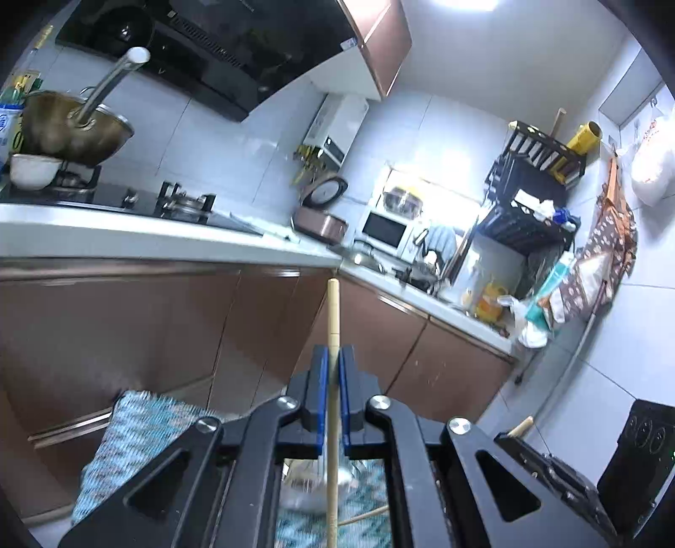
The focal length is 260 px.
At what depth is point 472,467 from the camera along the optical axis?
47 mm

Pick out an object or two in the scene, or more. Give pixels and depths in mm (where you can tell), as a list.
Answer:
- clear glass holder [312, 485]
- long pale wooden chopstick [333, 321]: 126 mm

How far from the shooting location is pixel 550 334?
61.3cm

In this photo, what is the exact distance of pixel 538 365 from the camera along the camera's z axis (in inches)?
26.56

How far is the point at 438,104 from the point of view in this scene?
141.1 centimetres

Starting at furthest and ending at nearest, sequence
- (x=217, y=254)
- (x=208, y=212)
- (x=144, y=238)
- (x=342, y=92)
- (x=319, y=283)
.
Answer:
(x=342, y=92), (x=319, y=283), (x=208, y=212), (x=217, y=254), (x=144, y=238)

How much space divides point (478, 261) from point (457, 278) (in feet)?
0.56

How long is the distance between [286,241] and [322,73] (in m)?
0.94

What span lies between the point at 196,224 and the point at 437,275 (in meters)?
1.25

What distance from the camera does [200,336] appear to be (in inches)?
21.06

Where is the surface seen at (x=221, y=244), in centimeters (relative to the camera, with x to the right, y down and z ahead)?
(-22.1, -7.7, 47.0)

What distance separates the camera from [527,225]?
86.3 centimetres

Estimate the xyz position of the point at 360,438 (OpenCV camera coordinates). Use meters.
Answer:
(0.008, 0.046, 0.068)

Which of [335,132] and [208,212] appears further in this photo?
[335,132]

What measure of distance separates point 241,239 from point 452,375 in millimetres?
946

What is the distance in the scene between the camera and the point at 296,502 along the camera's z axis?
30.1cm

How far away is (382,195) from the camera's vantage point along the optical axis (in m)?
1.60

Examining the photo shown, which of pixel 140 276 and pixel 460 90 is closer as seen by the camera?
pixel 140 276
